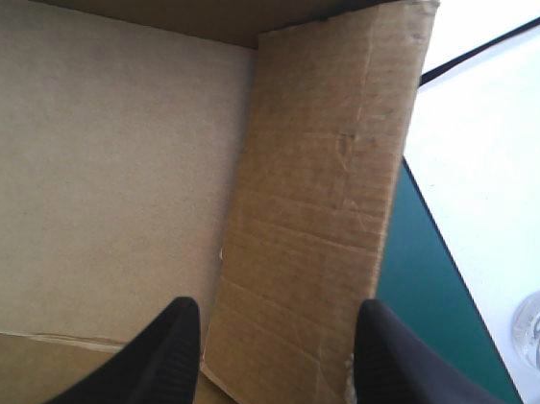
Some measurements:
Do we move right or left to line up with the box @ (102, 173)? left
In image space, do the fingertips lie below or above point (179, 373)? above
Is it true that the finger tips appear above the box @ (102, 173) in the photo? no
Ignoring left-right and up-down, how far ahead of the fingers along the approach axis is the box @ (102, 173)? 154 millimeters
